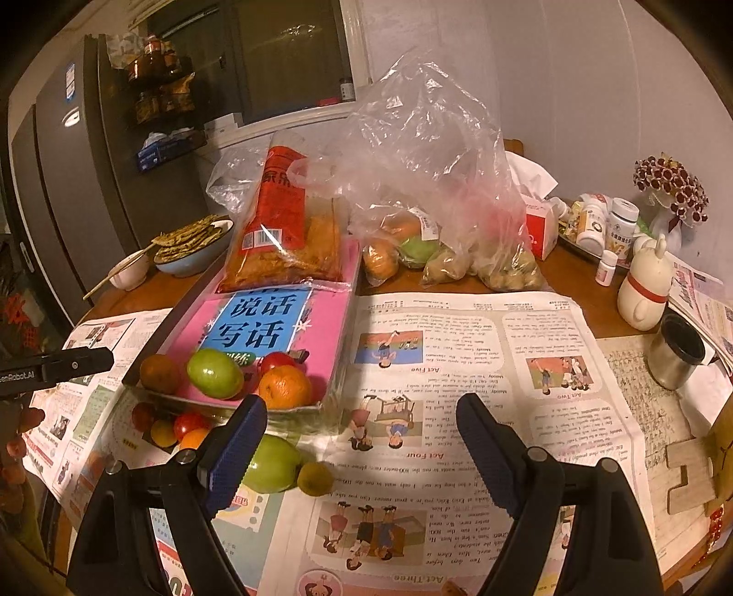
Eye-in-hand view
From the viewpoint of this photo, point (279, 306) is 31.4 cm away.
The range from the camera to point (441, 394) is 21.0 cm.
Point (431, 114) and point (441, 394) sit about 28.3 cm from each other.
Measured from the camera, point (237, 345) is 27.0 cm away.
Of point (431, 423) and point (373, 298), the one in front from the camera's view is point (431, 423).
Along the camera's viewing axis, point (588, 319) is 24.6 cm out.
